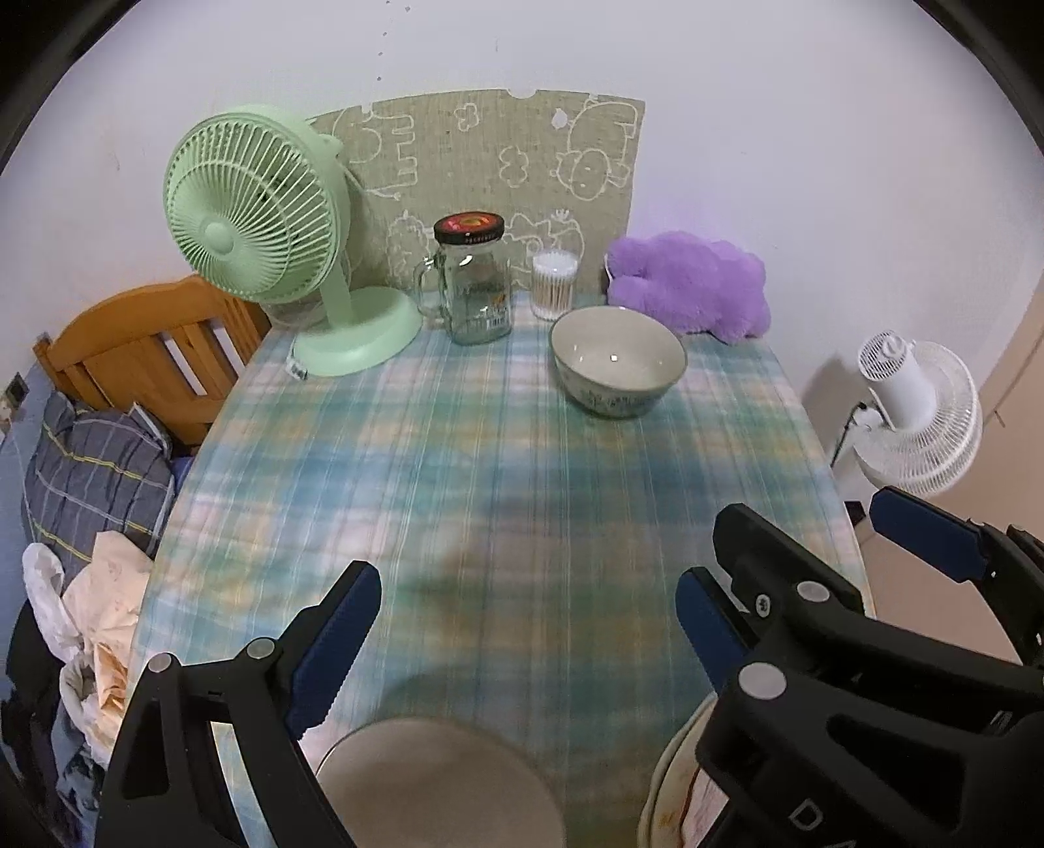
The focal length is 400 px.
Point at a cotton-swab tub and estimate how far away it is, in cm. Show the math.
Location: (553, 284)
Edge pixels: (530, 282), (573, 286)
Apparent span = √((573 - 530)² + (286 - 282)²) = 43 px
True span ≈ 5.0 cm
Distance from the camera = focal length × true span / apparent span = 400 × 5.0 / 43 = 46.5 cm
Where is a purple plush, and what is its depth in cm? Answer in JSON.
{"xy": [692, 284], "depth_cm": 41.8}
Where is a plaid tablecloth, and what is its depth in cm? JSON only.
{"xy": [457, 470], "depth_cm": 34.4}
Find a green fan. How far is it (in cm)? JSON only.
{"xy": [261, 216], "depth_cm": 22.1}
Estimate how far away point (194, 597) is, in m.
0.254
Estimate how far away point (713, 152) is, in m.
0.346
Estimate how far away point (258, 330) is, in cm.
52.3
